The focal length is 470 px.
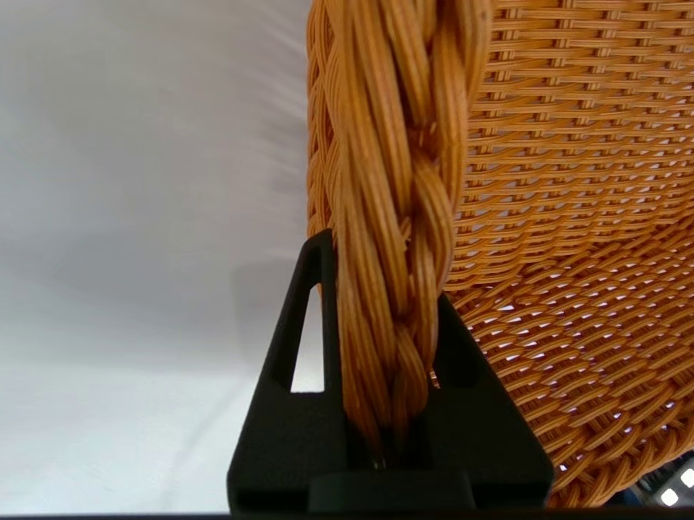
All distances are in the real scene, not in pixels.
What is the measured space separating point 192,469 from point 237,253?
0.141 m

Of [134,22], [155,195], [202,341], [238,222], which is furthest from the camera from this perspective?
[202,341]

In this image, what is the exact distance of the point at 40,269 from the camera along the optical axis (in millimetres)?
156

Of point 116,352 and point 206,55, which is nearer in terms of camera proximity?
point 206,55

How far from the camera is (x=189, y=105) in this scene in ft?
0.505

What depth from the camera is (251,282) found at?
0.205 m

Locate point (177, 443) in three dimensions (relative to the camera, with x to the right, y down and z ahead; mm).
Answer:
(-89, 96, 238)

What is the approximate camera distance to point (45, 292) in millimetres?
161

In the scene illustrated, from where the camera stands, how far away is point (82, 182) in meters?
0.148

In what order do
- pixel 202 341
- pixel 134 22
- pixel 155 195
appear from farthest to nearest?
1. pixel 202 341
2. pixel 155 195
3. pixel 134 22

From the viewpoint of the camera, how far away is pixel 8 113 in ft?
0.422

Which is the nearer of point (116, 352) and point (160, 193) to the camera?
point (160, 193)

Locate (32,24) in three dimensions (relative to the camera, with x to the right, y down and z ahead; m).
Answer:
(-0.086, -0.064, 0.123)

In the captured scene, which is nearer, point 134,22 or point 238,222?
point 134,22

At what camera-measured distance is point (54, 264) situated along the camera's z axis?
0.157 metres

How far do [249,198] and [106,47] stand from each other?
70 mm

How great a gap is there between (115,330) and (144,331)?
0.012 meters

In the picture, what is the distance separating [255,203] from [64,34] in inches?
3.26

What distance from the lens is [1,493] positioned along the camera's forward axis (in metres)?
0.199

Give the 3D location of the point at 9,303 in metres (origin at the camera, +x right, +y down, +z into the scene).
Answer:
(-0.118, 0.015, 0.157)

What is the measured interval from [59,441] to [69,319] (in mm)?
69

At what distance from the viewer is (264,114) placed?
6.65 inches

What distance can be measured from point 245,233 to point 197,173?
0.109 feet
